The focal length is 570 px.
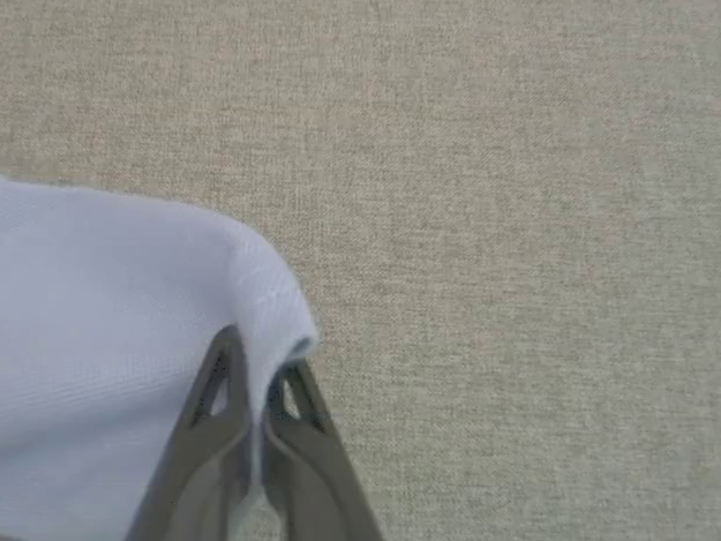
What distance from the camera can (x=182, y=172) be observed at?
168mm

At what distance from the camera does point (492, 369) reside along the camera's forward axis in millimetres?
159

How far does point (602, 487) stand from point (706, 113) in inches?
4.99

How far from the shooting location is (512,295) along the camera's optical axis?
6.60 inches

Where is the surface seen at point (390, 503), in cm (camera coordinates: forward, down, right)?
(14.2, 5.7, 0.7)

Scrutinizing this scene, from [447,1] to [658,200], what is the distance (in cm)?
9.5

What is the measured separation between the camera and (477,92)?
0.640 feet

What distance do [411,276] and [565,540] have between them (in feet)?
0.243

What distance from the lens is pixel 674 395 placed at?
16.6 cm

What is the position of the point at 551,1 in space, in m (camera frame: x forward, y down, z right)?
(0.218, -0.093, 0.065)

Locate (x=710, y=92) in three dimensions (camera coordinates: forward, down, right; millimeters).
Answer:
(212, -57, 111)

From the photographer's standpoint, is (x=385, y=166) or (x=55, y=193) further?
(x=385, y=166)

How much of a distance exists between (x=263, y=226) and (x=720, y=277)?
129 mm

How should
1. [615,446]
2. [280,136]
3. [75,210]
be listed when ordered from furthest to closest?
[280,136] > [615,446] > [75,210]

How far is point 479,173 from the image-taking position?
18.3 centimetres

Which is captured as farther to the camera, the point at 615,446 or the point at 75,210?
the point at 615,446

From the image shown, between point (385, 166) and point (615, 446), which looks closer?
point (615, 446)

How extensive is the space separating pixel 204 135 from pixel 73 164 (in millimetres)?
42

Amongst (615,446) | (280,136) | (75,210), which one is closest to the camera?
(75,210)

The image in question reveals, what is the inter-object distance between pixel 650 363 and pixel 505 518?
58 mm

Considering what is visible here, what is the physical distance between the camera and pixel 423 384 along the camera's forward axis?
154mm

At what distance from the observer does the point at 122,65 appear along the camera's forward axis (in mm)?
181

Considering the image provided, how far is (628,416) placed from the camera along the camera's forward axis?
16.1 cm
